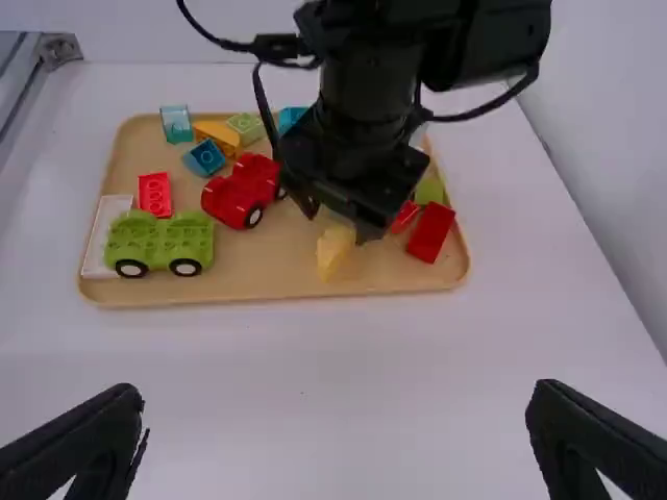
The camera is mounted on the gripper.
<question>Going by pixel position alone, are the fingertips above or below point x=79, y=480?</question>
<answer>Above.</answer>
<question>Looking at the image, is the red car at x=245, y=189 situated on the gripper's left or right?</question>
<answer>left</answer>
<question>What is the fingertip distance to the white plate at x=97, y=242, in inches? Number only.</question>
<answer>14.9</answer>
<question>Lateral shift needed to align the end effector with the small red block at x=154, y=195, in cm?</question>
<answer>left: 19.3</answer>
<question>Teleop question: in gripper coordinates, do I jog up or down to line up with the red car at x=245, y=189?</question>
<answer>down</answer>
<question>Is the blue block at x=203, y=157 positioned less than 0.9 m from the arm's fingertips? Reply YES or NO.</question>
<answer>YES.</answer>
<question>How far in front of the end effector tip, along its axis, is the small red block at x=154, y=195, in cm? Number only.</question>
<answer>34.5</answer>
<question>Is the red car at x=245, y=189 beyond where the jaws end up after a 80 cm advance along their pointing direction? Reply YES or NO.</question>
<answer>NO.</answer>
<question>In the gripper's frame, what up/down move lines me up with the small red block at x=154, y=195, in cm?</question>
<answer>down: 5.9</answer>
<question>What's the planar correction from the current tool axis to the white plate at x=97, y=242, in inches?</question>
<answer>left: 9.1, then down: 3.4</answer>
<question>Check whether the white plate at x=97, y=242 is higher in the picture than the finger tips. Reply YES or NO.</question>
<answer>YES.</answer>
